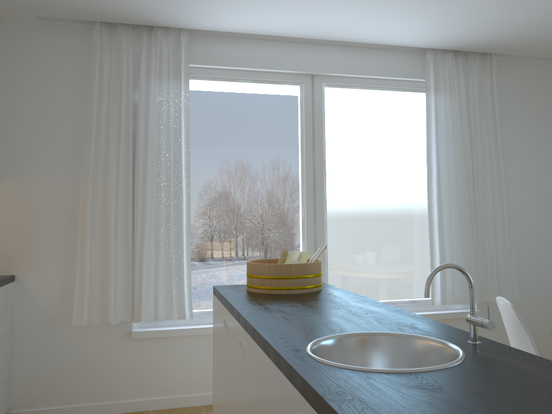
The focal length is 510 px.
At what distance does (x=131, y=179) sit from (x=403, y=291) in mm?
2322

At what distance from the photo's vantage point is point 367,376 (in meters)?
1.13

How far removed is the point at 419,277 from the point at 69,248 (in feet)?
8.90

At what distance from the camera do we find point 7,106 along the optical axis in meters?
3.50

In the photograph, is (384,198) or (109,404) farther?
(384,198)

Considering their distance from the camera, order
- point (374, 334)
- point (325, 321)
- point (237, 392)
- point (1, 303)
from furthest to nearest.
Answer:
point (1, 303)
point (237, 392)
point (325, 321)
point (374, 334)

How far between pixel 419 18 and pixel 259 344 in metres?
2.82

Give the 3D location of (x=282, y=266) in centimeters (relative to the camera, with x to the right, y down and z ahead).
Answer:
(3, 28, 242)

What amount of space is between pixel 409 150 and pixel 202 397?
2513 mm

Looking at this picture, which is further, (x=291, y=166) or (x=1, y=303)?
(x=291, y=166)

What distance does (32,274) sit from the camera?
3510 mm

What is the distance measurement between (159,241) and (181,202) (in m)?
0.31

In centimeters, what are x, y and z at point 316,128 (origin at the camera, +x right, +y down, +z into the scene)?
(32, -63, 407)

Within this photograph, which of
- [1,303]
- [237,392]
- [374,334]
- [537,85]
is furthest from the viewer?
[537,85]

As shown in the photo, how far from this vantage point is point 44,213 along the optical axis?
354cm

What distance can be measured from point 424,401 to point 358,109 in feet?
11.3

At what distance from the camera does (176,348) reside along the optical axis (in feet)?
12.2

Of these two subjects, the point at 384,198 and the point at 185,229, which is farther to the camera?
the point at 384,198

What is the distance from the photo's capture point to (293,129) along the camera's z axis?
4.06m

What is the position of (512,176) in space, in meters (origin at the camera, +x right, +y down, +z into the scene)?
(2.05, -0.27, 4.41)

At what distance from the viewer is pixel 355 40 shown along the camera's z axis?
3.96 meters

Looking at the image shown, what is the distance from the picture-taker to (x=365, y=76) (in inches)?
163

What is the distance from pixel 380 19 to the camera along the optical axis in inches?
140
